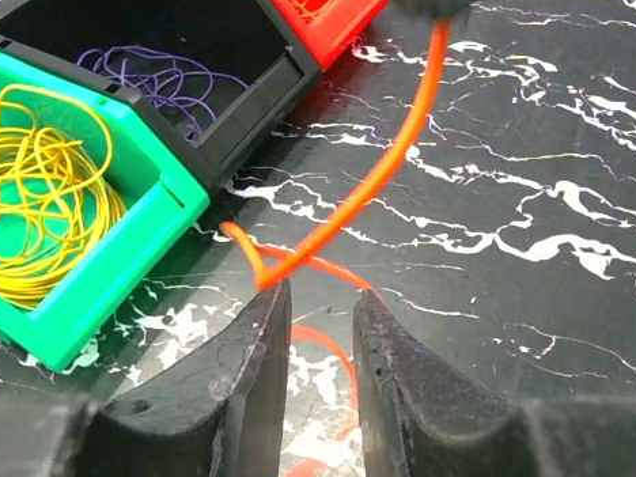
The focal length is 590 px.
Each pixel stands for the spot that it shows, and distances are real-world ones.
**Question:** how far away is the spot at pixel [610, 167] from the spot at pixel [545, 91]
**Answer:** about 7.6 cm

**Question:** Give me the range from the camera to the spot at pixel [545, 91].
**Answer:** about 40.2 cm

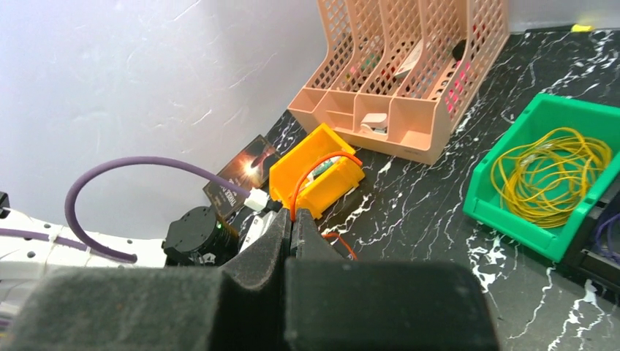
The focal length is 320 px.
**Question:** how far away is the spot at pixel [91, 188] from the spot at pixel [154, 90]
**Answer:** about 24.7 cm

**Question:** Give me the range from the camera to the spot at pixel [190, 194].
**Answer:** about 80.7 cm

